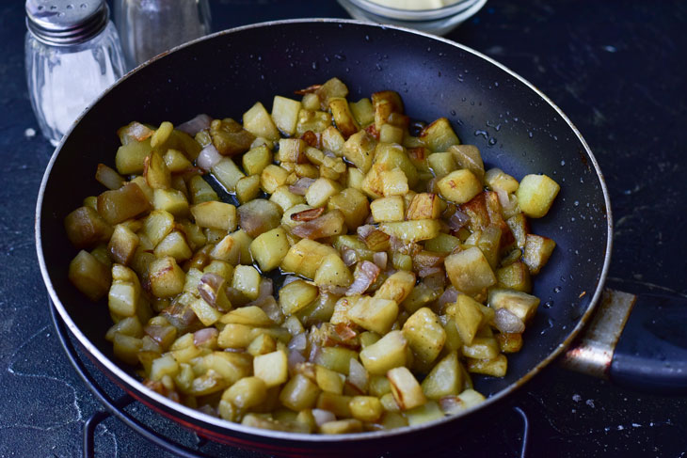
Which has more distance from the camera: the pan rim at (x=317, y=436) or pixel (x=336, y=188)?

Pixel (x=336, y=188) is the more distant one.

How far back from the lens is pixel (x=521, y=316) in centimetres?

The camera is 58.2 cm from pixel (x=521, y=316).

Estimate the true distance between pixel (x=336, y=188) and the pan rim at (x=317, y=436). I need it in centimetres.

I'd say 19.6 cm.

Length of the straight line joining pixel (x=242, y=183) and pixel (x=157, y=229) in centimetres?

roughly 6.4 cm

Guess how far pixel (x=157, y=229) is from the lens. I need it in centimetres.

I'd estimate 61.5 cm.

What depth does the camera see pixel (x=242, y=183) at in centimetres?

The camera is 64.9 cm from pixel (x=242, y=183).

